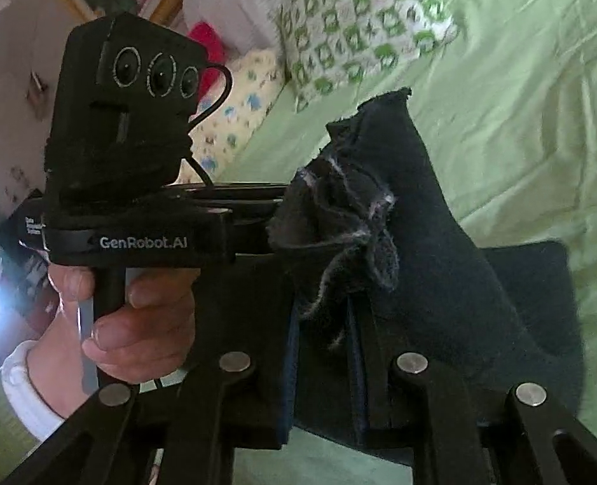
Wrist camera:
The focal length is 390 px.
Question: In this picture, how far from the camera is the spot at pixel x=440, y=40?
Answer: 47.7cm

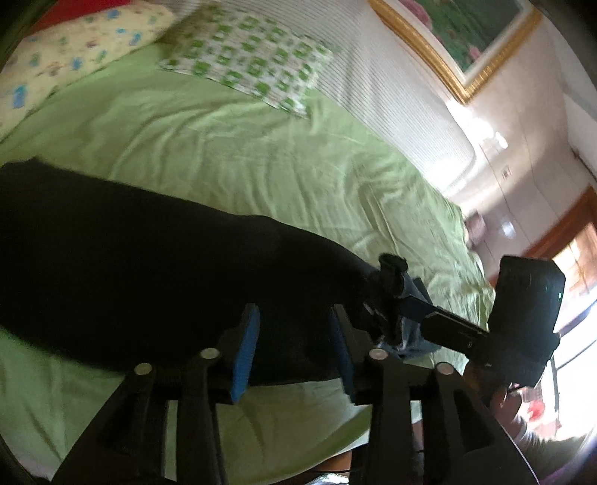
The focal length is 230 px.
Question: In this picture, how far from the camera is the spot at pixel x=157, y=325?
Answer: 11.3cm

